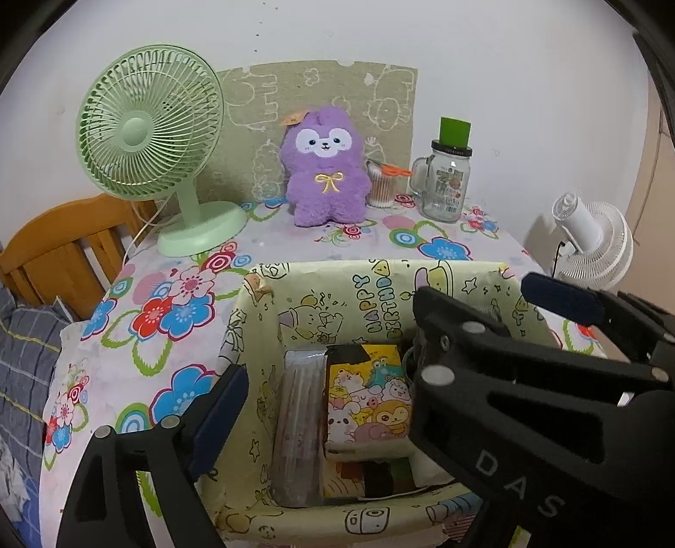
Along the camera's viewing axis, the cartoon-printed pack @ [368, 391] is 0.136 m out.
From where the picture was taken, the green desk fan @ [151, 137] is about 0.220 m away.
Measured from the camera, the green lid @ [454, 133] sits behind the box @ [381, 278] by 0.176 m.
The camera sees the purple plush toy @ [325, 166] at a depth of 0.385 m.
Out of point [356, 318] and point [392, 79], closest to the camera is point [356, 318].
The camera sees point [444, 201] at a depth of 0.417 m.
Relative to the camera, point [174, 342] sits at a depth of 0.236 m.
